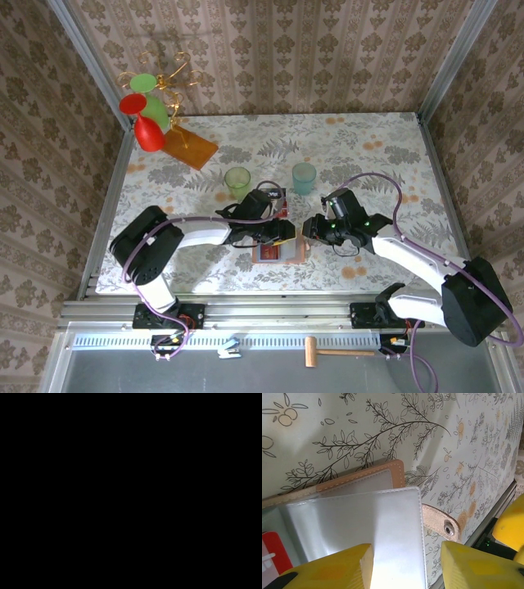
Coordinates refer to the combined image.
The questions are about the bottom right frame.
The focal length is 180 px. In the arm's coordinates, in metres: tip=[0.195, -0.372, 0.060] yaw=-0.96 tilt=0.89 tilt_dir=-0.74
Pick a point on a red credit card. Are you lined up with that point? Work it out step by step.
Red credit card: pixel (266, 558)
Going straight down, the gripper lands at: (407, 550)
Gap right in the image ~ -0.051 m
Gap up in the image ~ 0.011 m, after correcting for the viewing angle (in raw pixels, the point is below the landing spot)
Image right, in the arm's axes = (cos(yaw), sin(yaw)) = (cos(-0.96), sin(-0.96)) = (0.574, -0.819)
Image up, in the arm's axes = (-sin(yaw), cos(yaw)) = (0.819, 0.574)
Move = gap right * image right + gap up * image up = -0.051 * (0.574, -0.819) + 0.011 * (0.819, 0.574) = (-0.020, 0.048) m
Goal = tip + move = (0.195, -0.372) + (-0.020, 0.048) = (0.175, -0.324) m
Distance to move = sqrt((-0.020)**2 + 0.048**2) = 0.052 m
Lined up (within 0.02 m)? 0.052 >= 0.02, so no
